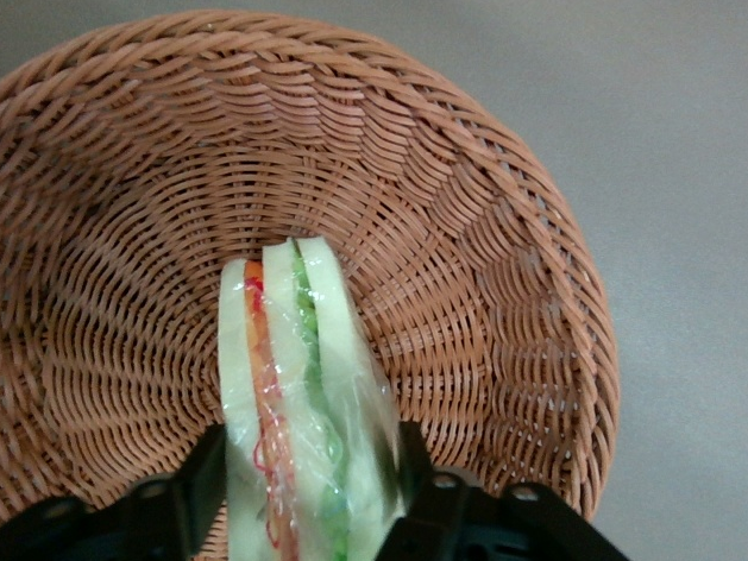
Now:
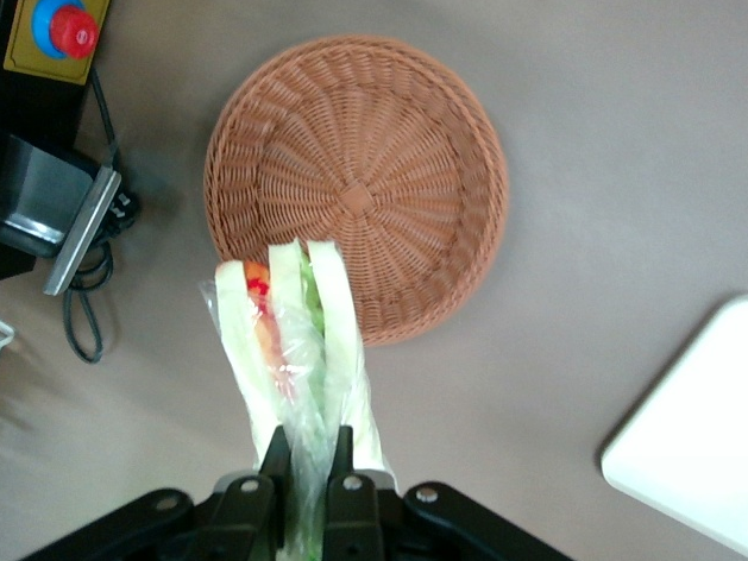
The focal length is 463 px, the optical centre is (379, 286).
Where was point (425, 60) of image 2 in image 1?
[450, 96]
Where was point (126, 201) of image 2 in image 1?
out of view
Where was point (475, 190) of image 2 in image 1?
[526, 398]
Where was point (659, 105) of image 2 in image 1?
out of view
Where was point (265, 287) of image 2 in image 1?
moved
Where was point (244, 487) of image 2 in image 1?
on the gripper
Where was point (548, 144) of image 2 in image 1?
[664, 303]
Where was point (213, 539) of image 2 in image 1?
on the gripper
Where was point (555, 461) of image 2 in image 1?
out of view
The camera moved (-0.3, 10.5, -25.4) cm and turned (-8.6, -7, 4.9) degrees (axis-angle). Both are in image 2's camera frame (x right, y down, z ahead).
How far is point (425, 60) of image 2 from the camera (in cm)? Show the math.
In image 1: (450, 96)
Lens distortion: small
With the camera's turn undone = (450, 96) rotated by (8.6, 7, -4.9) degrees = (496, -6)
Disparity in x = 496 − 425 = 71 px
Pixels from centre = 496 − 379 = 117 px
Depth = (focal length × move right − pixels from centre × move ahead) / disparity = (463 × (-0.3) − 117 × (-25.4)) / 71 = (-138.9 − (-2971.8)) / 71 = 2832.9 / 71 = 39.9 cm
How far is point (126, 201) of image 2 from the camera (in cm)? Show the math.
In image 1: out of view, so can't triangulate
Depth by eye ≈ 49.5 cm
